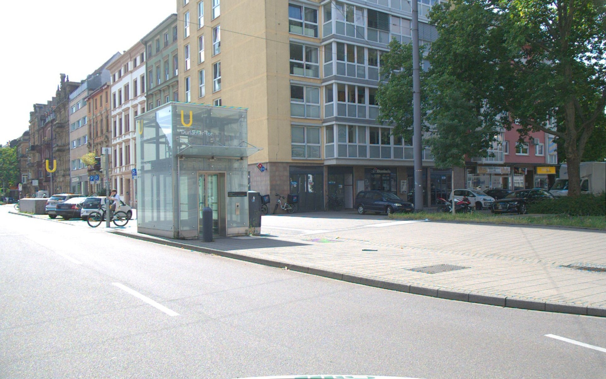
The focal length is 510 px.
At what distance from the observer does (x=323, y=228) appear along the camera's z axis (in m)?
20.7

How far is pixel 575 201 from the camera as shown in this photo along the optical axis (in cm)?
2747

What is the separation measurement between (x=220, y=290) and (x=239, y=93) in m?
29.4

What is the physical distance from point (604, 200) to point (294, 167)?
18475mm

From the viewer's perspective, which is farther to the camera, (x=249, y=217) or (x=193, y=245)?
(x=249, y=217)

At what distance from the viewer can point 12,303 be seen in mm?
7635

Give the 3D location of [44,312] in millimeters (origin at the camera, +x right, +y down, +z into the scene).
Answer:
(-3651, 1664, 7049)

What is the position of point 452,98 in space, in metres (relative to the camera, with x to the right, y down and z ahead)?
(6.72, -3.91, 23.68)

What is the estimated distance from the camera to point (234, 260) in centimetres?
1230

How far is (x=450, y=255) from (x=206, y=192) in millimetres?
8682

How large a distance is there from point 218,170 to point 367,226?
6.50 m

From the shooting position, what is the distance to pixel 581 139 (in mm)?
29539

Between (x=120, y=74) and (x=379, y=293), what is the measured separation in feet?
201

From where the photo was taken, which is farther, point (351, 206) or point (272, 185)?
point (351, 206)

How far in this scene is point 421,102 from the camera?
28951 mm

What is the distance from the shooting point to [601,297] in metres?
7.40

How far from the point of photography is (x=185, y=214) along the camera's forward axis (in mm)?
16637

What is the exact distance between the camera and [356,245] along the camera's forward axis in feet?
49.0

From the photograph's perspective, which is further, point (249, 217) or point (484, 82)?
point (484, 82)

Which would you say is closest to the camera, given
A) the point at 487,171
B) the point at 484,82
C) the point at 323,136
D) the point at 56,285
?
the point at 56,285

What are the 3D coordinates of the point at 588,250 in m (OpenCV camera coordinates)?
(6.83, 1.49, 12.43)

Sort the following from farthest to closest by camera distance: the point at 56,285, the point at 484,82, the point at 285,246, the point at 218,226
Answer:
the point at 484,82 → the point at 218,226 → the point at 285,246 → the point at 56,285

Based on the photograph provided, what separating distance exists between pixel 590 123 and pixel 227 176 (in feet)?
74.3
